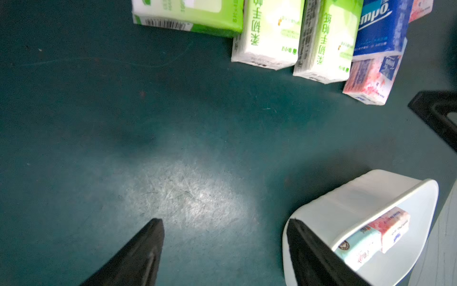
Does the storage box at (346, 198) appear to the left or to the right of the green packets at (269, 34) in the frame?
right
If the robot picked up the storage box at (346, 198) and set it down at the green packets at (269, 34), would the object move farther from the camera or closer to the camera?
closer
